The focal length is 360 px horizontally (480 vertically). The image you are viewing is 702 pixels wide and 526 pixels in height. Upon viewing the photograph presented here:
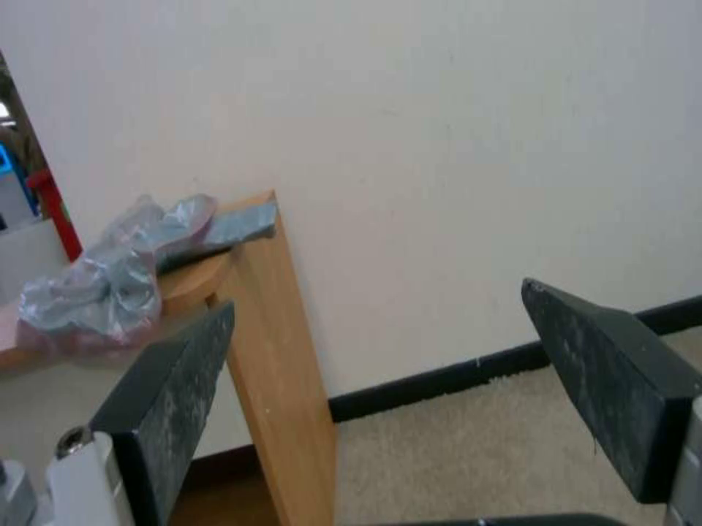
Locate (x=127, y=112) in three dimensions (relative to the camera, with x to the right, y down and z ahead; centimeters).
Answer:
(-41.5, -21.0, 65.3)

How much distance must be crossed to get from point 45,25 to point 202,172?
0.309 metres

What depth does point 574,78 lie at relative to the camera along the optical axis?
2.173 feet

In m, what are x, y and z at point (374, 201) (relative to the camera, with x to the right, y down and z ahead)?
(0.044, -0.094, 0.712)

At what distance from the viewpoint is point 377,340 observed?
80.1 cm

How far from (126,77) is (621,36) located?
35.39 inches

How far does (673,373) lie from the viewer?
7.5cm

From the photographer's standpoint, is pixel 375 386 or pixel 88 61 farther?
pixel 375 386

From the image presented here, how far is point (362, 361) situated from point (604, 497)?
47.3 centimetres

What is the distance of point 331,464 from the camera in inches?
28.70

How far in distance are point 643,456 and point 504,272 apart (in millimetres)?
738

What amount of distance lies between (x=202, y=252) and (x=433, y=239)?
18.51 inches

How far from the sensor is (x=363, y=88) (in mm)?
656

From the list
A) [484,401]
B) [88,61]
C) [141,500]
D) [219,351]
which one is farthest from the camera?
[484,401]

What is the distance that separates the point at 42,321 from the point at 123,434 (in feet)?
1.358

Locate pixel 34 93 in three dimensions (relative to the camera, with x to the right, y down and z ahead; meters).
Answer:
(-0.577, -0.232, 0.643)

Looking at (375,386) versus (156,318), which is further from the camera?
(375,386)

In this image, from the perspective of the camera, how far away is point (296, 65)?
64.2 centimetres

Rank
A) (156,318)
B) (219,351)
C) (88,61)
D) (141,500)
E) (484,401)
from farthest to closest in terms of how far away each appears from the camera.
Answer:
(484,401), (88,61), (156,318), (219,351), (141,500)

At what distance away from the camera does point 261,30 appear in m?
0.625

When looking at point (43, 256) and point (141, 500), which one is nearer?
point (141, 500)

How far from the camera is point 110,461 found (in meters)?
0.067

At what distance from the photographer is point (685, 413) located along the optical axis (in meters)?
0.070
